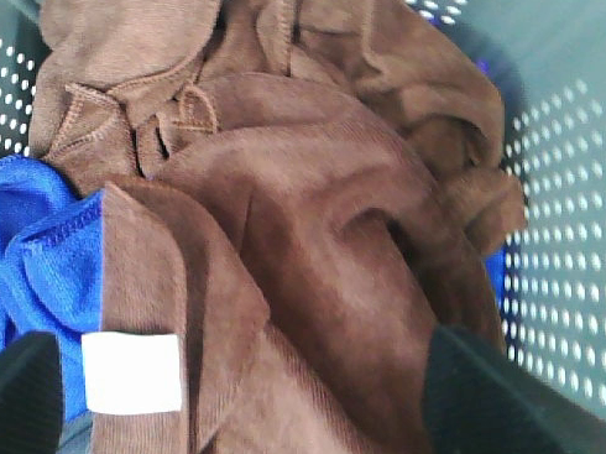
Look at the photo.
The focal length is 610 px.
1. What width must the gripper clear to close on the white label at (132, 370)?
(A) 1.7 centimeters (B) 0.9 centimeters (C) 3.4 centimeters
C
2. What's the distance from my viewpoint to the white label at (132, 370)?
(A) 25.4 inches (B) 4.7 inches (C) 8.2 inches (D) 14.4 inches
C
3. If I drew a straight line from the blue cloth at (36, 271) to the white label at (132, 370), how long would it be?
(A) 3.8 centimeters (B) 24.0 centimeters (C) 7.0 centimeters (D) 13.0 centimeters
C
